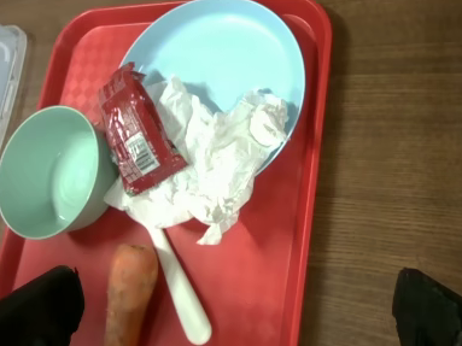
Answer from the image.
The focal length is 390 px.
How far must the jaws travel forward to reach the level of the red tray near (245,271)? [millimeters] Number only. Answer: 163
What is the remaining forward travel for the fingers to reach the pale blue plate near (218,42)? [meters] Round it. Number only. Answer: 0.30
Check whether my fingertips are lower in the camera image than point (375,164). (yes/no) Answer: yes
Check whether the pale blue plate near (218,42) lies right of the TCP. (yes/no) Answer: no
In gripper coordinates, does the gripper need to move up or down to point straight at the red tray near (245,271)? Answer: down
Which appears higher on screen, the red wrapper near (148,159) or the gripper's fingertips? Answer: the red wrapper near (148,159)
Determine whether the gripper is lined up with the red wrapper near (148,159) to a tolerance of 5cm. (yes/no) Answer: no
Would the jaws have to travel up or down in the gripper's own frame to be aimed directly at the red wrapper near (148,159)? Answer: down
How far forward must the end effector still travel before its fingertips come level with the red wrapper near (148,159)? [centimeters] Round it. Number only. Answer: 21
